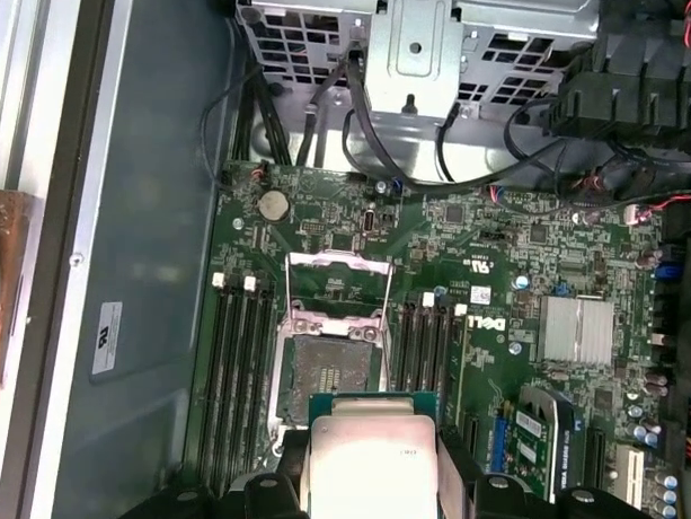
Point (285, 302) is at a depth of 30.1cm.
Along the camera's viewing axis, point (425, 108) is 22.9cm out.
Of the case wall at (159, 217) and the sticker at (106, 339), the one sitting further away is the case wall.
